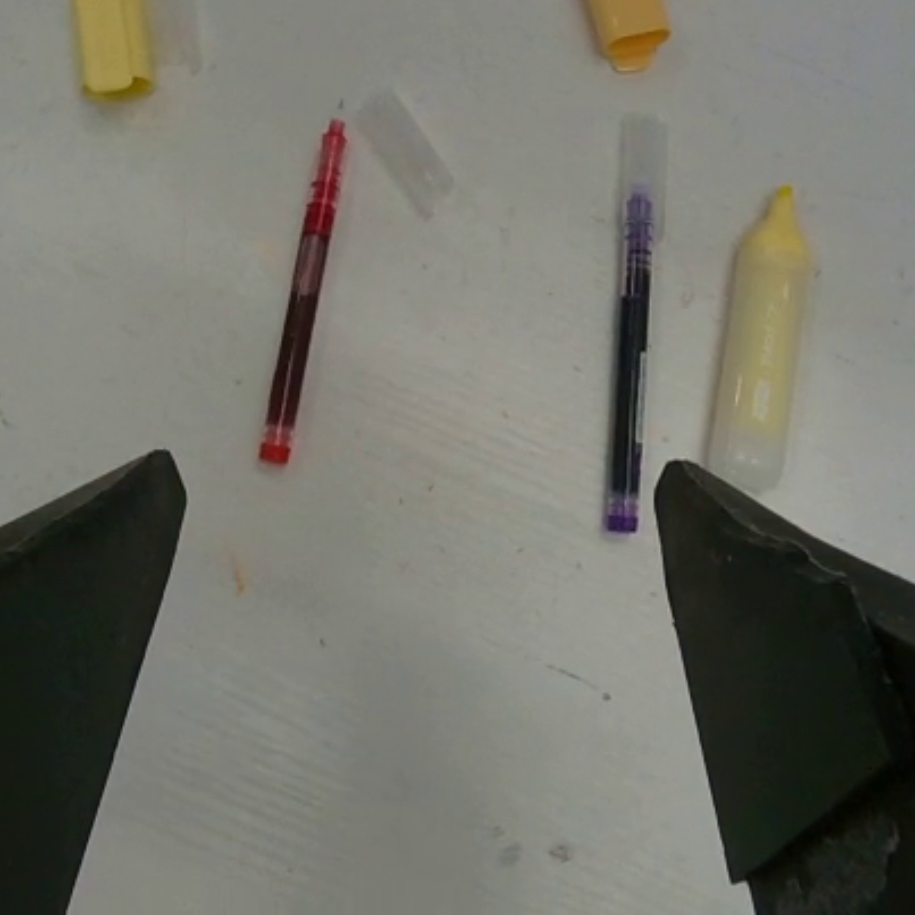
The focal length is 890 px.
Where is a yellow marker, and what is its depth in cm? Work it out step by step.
Pixel: (775, 257)
Endpoints: (727, 333), (797, 343)
Span in pixels = √((797 - 727)² + (343 - 333)²) = 71 px
Real span ≈ 2.2 cm
Distance from the camera = focal length · real span / span in pixels = 890 · 2.2 / 71 = 27.6 cm
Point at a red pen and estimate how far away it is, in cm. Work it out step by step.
Pixel: (321, 212)
Endpoints: (272, 464), (338, 120)
Span in pixels = √((338 - 272)² + (464 - 120)²) = 350 px
Real span ≈ 11.6 cm
Distance from the camera = focal length · real span / span in pixels = 890 · 11.6 / 350 = 29.5 cm
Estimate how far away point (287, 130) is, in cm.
30.2
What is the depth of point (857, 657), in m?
0.079
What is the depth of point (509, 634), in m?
0.278
